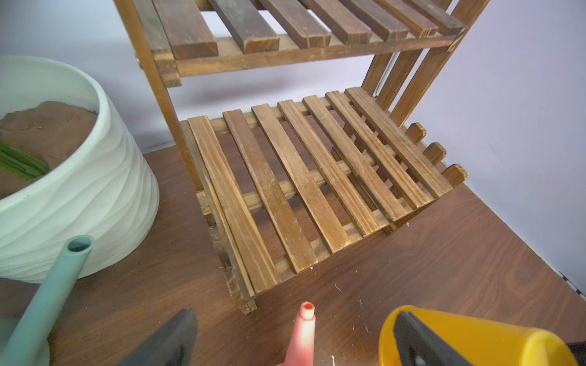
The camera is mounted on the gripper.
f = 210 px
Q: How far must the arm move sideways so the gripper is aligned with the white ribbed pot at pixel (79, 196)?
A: From here, 199 millimeters left.
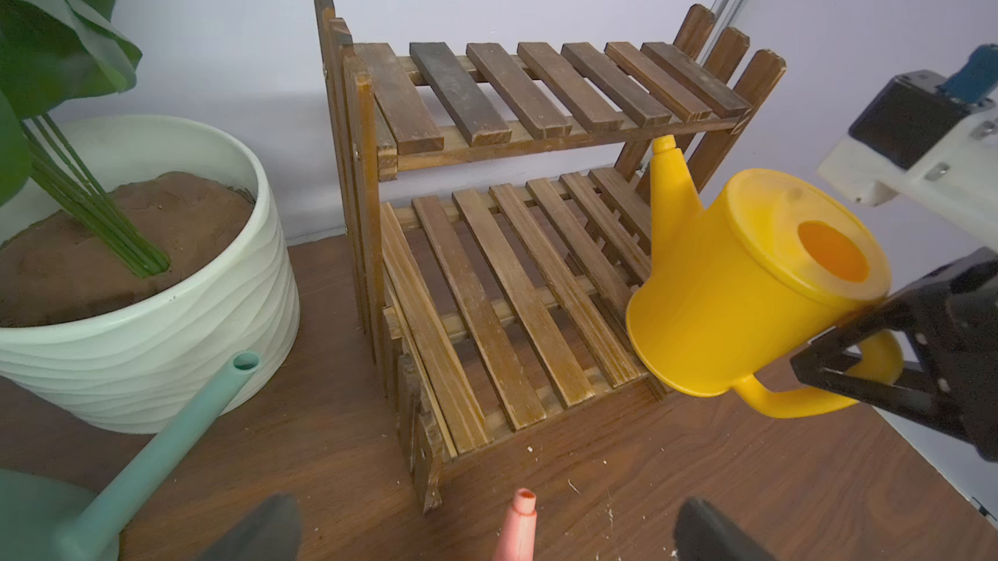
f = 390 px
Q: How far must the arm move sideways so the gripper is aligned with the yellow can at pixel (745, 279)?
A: From here, 146 millimeters right.
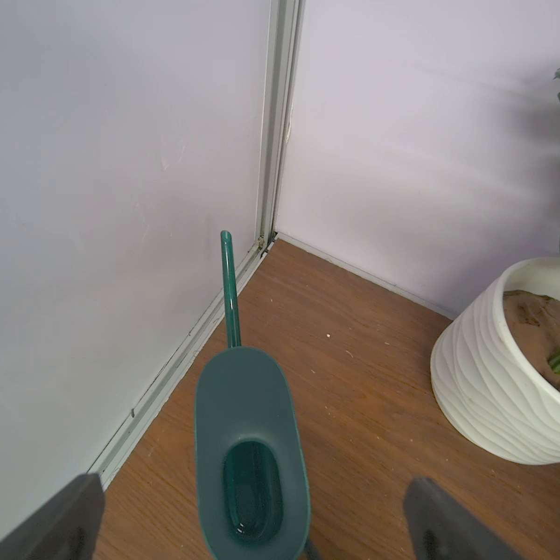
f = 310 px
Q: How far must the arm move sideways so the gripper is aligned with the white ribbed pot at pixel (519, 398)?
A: From here, 271 millimeters right.
